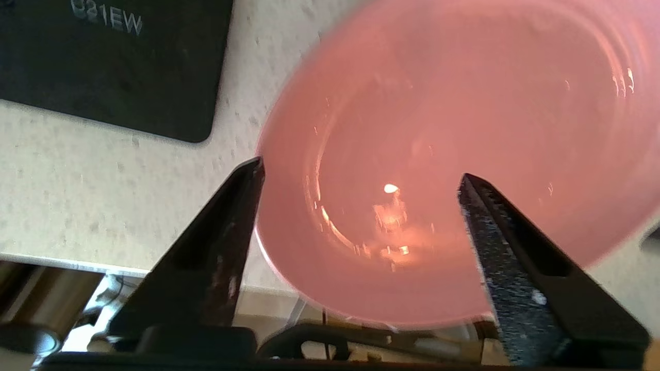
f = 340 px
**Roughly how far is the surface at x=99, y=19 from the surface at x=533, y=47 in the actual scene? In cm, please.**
17.3

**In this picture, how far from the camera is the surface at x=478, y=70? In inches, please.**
5.6

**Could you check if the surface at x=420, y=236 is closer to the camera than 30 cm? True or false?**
True.

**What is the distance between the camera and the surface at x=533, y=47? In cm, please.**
14.2

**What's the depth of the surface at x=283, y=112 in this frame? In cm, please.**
14.1

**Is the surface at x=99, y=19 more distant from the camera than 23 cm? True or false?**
False.

